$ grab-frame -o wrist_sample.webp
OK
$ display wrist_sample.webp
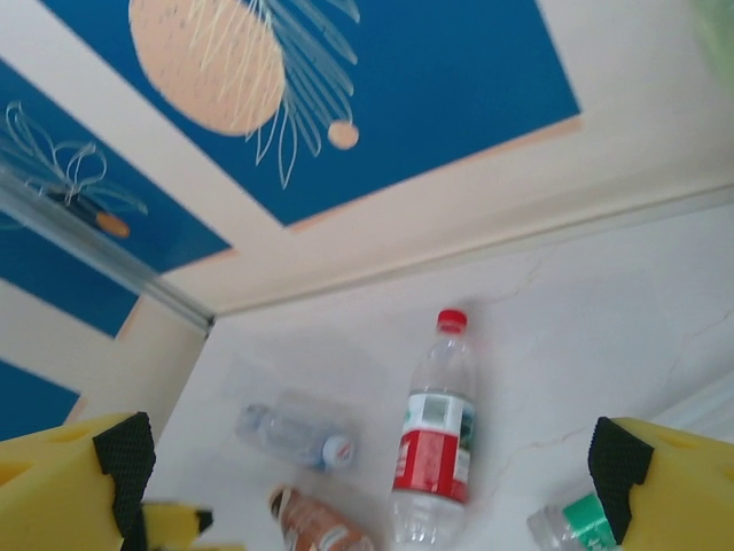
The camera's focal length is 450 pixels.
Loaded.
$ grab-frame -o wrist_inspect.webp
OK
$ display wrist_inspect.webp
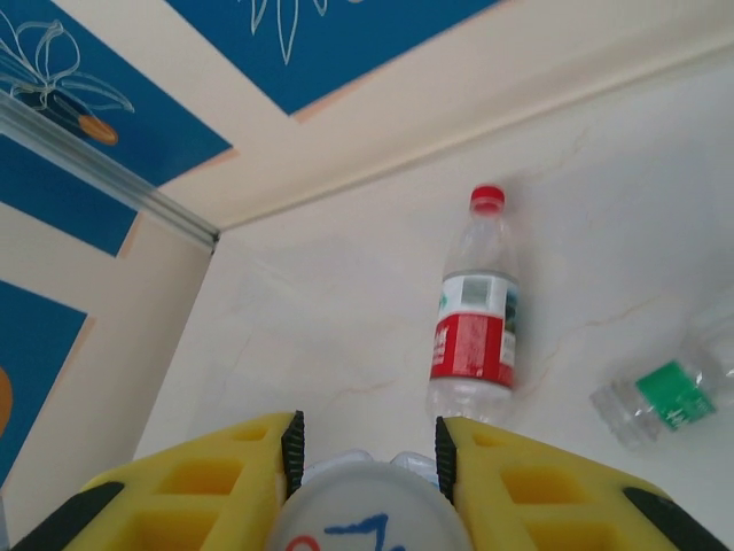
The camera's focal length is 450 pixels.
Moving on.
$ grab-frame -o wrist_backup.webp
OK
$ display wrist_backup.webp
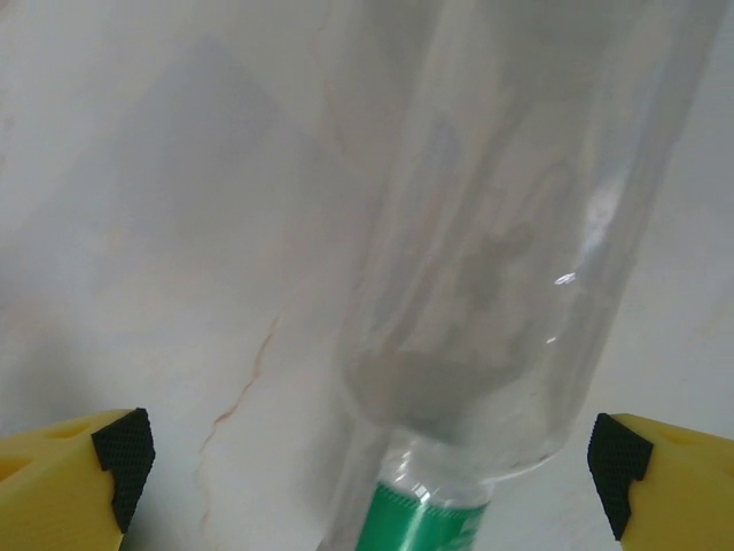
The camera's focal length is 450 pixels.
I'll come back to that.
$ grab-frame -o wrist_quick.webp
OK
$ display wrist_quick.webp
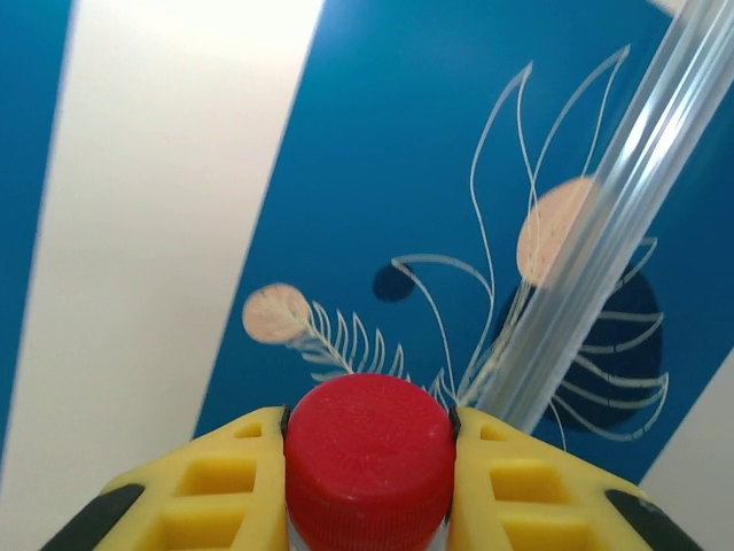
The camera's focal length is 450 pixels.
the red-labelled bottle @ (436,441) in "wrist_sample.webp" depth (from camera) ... 39.5 cm
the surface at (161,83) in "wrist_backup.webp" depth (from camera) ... 19.7 cm
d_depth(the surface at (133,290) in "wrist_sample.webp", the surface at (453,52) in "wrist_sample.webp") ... 47.7 cm
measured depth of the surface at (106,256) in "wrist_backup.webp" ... 19.7 cm
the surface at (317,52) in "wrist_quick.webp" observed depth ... 27.7 cm
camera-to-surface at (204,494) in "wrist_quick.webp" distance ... 6.1 cm
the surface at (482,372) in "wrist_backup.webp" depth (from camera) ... 15.2 cm
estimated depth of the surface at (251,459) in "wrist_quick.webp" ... 7.0 cm
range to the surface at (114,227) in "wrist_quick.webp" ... 28.2 cm
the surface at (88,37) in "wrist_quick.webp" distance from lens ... 24.2 cm
